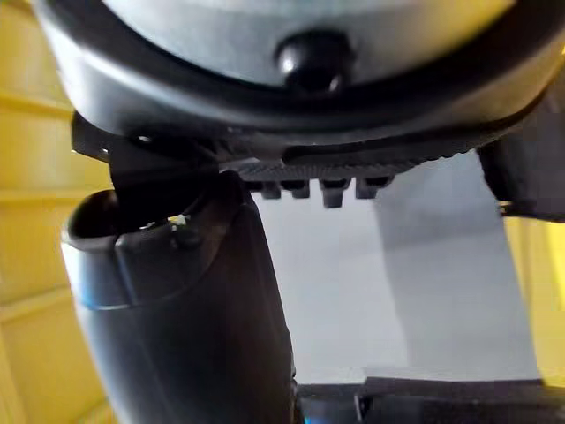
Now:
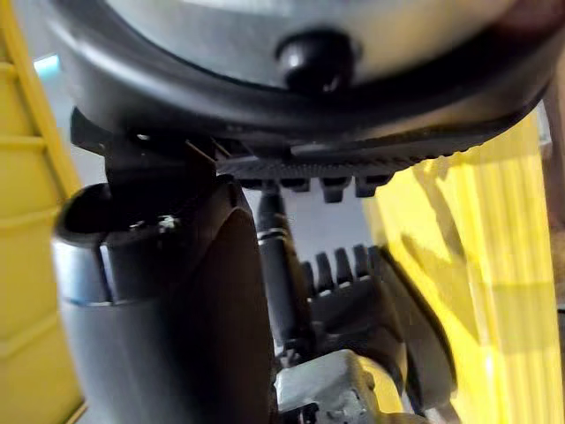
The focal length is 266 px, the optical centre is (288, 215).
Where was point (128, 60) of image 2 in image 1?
moved
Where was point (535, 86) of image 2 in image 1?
on the gripper
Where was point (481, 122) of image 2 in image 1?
on the gripper
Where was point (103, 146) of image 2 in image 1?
on the gripper
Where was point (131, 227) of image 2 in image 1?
on the gripper
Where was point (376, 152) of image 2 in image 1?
on the gripper
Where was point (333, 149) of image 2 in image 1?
on the gripper
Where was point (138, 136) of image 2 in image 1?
on the gripper
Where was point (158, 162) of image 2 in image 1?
on the gripper
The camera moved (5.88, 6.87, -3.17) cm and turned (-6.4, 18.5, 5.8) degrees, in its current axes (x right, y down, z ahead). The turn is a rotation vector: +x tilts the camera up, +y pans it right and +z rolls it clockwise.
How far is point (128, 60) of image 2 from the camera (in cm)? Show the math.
Same point in image 1: it moved, so can't triangulate
Estimated depth ≈ 4.8 cm
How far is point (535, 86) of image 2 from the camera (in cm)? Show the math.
Same point in image 1: it moves with the camera, so can't triangulate
Estimated depth ≈ 5.6 cm
